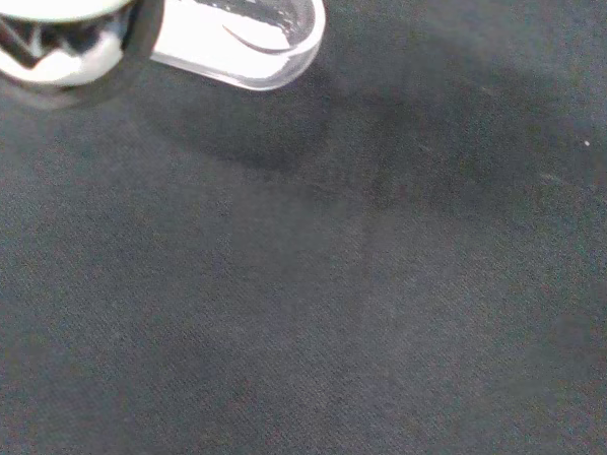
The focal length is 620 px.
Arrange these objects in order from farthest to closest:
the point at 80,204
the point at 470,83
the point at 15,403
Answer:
the point at 470,83 → the point at 80,204 → the point at 15,403

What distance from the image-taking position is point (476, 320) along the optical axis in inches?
5.74

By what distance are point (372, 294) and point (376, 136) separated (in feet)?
0.15

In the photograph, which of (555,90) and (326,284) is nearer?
(326,284)

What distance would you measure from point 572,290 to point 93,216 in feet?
0.39

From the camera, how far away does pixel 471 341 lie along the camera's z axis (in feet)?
0.47

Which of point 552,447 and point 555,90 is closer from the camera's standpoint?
point 552,447

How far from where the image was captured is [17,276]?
143 mm

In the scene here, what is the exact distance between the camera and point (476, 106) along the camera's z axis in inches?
6.98

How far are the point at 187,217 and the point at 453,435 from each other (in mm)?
79

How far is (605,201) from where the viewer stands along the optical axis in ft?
0.54

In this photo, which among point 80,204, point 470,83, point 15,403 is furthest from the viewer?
point 470,83

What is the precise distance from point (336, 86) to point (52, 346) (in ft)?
0.33

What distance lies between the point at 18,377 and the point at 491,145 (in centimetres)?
13.0

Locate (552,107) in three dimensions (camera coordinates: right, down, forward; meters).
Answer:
(0.071, -0.034, 0.179)

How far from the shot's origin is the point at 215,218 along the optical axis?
15.4 cm

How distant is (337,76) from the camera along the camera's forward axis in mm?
179

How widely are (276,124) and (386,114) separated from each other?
0.101 ft

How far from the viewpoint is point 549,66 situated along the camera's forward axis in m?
0.19

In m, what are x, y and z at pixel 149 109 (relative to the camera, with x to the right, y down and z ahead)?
(-0.042, -0.032, 0.168)

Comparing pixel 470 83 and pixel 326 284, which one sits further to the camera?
pixel 470 83

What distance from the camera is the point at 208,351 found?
137 mm

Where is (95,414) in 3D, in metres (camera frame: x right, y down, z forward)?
(-0.043, 0.039, 0.129)
